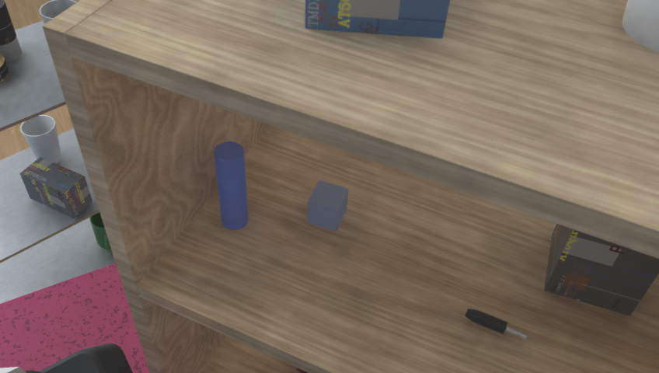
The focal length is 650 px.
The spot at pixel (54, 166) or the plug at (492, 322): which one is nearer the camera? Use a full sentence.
When the spot at pixel (54, 166) and the plug at (492, 322) are compared by distance to the camera, the closer is the plug at (492, 322).
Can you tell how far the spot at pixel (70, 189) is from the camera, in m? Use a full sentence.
The image puts the spot at pixel (70, 189) at a depth of 1.401m.
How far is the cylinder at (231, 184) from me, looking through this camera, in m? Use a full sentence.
The cylinder at (231, 184) appears at a camera distance of 0.550m.
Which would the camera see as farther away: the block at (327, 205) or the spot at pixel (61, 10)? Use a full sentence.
Seen from the camera, of the block at (327, 205) and the spot at pixel (61, 10) the further one is the spot at pixel (61, 10).
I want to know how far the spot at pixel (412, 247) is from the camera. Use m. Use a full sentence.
The spot at pixel (412, 247) is at a depth of 0.589m.
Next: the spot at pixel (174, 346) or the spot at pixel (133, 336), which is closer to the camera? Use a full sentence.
Of the spot at pixel (174, 346) and the spot at pixel (133, 336), the shallower in depth is the spot at pixel (174, 346).
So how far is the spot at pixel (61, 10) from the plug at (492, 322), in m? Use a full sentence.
A string stretched from the spot at pixel (61, 10) to the plug at (492, 322) would measure 1.138m.
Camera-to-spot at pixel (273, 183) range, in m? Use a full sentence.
Seen from the camera, the spot at pixel (273, 183) lies at a depth of 0.638m.
